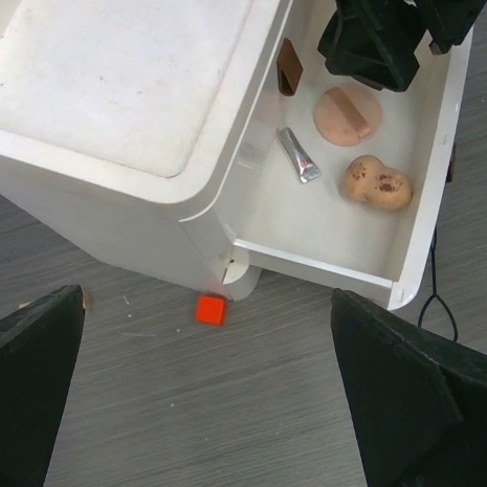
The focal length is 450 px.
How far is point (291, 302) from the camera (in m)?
0.455
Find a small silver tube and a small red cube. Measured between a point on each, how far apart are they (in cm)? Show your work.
Small silver tube: at (307, 169), depth ≈ 40.1 cm
Small red cube: at (212, 305), depth ≈ 44.3 cm
Gap in the image plane ≈ 15.2 cm
Depth gap = 44.3 − 40.1 = 4.2 cm
Total distance = √(gap in the image plane² + depth gap²) = √(15.2² + 4.2²) = 15.8 cm
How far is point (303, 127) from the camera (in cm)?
41.7
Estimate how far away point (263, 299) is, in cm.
46.1
